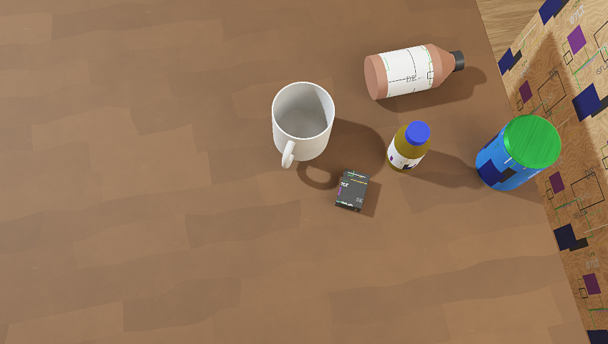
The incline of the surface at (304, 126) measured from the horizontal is 0°.
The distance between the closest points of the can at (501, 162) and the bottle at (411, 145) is 8.3 cm.
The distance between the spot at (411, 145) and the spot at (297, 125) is 17.5 cm.
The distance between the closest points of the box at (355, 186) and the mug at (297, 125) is 4.3 cm.
